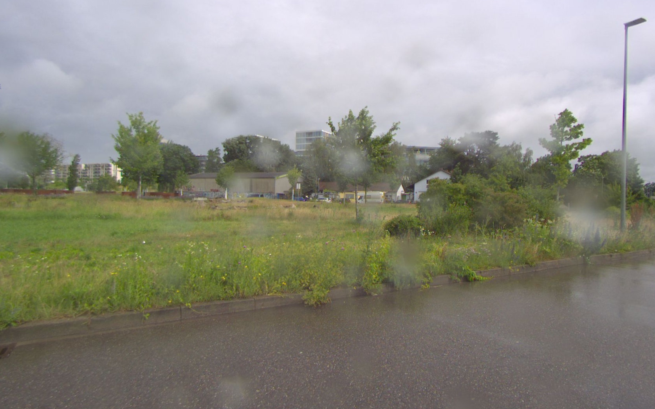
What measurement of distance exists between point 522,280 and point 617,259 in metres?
5.13

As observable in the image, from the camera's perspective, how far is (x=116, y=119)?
88.1 ft

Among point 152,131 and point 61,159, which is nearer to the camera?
point 152,131

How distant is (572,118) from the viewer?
58.7 feet

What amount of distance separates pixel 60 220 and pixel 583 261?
16.8 m

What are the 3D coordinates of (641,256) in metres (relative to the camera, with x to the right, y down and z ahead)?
(10.52, 1.67, 13.37)

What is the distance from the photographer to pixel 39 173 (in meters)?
44.6

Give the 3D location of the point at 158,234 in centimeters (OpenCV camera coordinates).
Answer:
(-507, 87, 1139)

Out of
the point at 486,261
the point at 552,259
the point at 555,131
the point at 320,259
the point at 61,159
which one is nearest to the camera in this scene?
the point at 320,259

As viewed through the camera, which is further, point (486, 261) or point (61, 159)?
point (61, 159)

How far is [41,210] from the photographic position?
53.0 feet

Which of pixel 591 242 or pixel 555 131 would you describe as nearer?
pixel 591 242

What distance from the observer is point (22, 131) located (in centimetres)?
4280

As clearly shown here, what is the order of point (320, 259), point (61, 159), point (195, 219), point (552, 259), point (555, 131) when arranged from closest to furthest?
point (320, 259) → point (552, 259) → point (195, 219) → point (555, 131) → point (61, 159)

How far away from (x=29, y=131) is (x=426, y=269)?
172 feet

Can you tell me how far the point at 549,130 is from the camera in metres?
18.0

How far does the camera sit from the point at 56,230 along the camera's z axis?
1059cm

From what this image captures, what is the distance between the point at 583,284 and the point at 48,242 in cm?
1344

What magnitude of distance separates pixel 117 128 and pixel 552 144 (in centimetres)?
2840

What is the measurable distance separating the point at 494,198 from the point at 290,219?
8896mm

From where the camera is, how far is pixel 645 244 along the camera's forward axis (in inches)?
535

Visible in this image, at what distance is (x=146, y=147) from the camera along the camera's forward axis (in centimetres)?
2818

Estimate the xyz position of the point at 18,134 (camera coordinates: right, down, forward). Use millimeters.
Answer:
(-35314, -7660, 42621)
